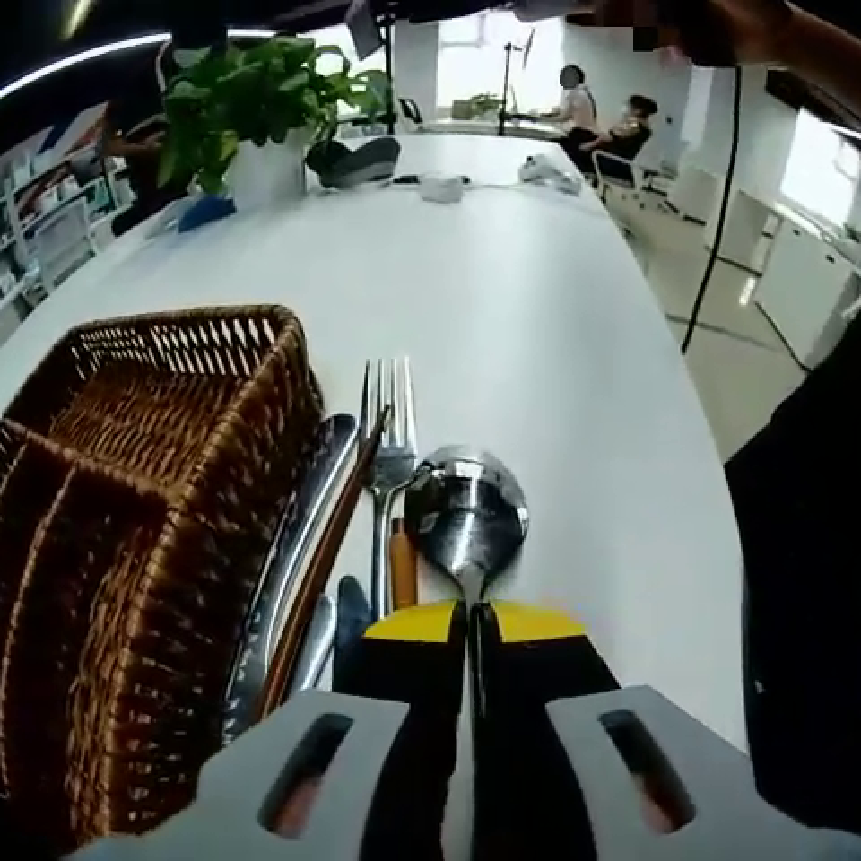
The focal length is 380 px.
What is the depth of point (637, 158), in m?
1.738
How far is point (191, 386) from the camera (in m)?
0.184
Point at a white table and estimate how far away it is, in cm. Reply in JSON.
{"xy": [567, 341], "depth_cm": 22.1}
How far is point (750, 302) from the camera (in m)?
1.905
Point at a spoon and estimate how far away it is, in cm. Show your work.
Pixel: (465, 512)
Opposite edges: (421, 464), (512, 563)
Span in pixels = √((512 − 421)² + (563 − 464)²) = 134 px
Actual span ≈ 5.0 cm
Distance = focal length × actual span ÷ span in pixels = 380 × 5.0 ÷ 134 = 14.2 cm
